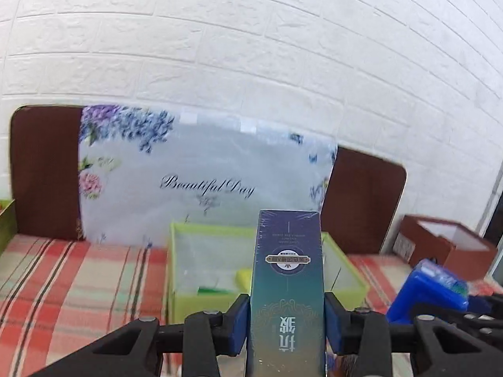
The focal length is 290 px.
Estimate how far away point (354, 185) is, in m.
0.615
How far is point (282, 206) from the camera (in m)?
0.576
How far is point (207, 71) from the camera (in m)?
0.433
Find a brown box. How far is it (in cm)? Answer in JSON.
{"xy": [451, 244], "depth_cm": 60.2}
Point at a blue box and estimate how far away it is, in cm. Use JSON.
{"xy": [287, 340], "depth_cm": 11.9}
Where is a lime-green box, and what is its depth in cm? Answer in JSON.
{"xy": [207, 255], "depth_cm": 47.2}
